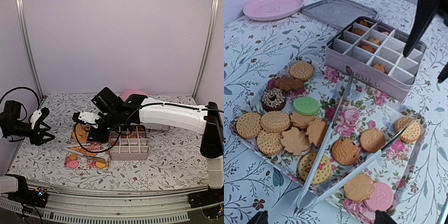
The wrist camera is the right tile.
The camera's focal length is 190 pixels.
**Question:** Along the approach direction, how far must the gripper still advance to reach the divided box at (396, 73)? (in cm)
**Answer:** 26.7

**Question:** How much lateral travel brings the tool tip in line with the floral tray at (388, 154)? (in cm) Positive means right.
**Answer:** 10.6

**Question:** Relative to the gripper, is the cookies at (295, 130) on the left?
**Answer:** Yes

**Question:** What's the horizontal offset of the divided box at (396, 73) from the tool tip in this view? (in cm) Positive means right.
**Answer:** 13.9

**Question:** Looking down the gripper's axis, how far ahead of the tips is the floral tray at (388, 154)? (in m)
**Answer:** 0.173

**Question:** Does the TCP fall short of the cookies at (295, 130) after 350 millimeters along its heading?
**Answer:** No

